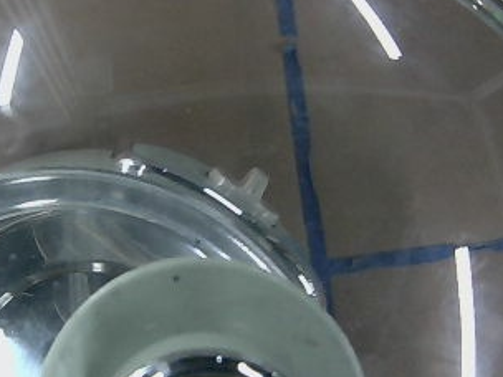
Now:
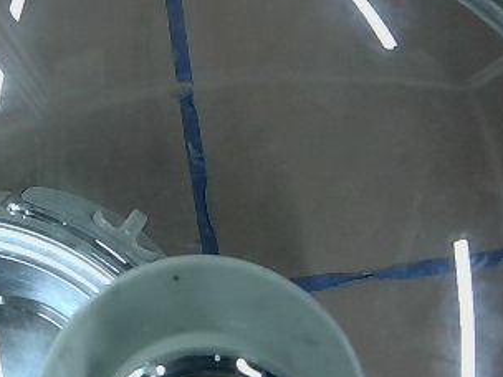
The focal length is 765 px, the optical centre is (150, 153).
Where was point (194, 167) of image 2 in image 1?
[298, 128]
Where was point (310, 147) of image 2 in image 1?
[425, 108]
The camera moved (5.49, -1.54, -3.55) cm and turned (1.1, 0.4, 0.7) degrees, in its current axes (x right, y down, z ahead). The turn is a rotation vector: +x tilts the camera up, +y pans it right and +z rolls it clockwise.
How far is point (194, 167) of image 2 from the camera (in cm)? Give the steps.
Match in image 1: (298, 128)
Lens distortion: small
With the camera's turn undone = (298, 128) rotated by (-1.1, -0.4, -0.7) degrees = (292, 141)
Parallax in x = 292 - 194 = 98 px
Pixels from centre = 292 - 150 = 142 px
Depth = (focal length * move right - pixels from centre * move ahead) / parallax = (765 * 5.49 - 142 * (-3.55)) / 98 = (4199.85 - (-504.1)) / 98 = 4703.95 / 98 = 48.0 cm
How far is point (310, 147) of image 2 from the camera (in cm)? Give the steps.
Match in image 1: (425, 108)
Lens distortion: small
With the camera's turn undone = (425, 108) rotated by (-1.1, -0.4, -0.7) degrees = (418, 120)
Parallax in x = 418 - 310 = 108 px
Pixels from centre = 418 - 150 = 268 px
Depth = (focal length * move right - pixels from centre * move ahead) / parallax = (765 * 5.49 - 268 * (-3.55)) / 108 = (4199.85 - (-951.4)) / 108 = 5151.25 / 108 = 47.7 cm
